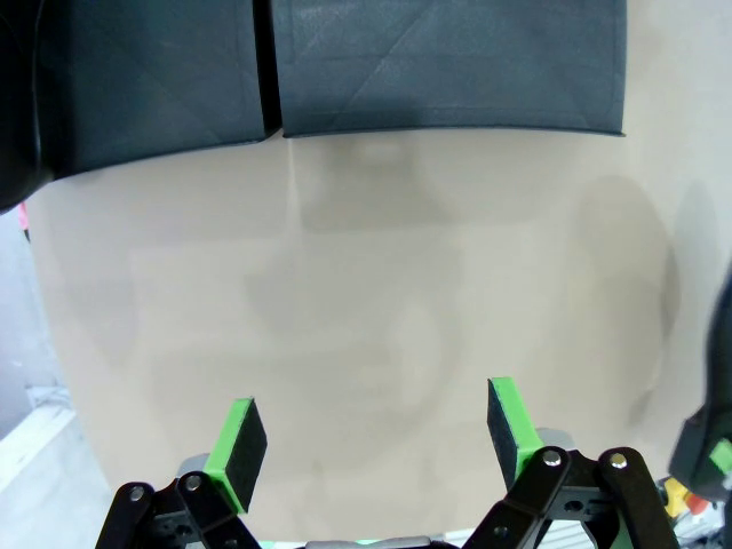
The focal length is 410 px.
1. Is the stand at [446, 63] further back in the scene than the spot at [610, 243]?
nope
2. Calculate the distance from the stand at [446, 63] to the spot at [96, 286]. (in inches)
12.5 inches
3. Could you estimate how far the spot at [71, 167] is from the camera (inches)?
8.7 inches
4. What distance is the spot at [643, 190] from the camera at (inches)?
11.5 inches
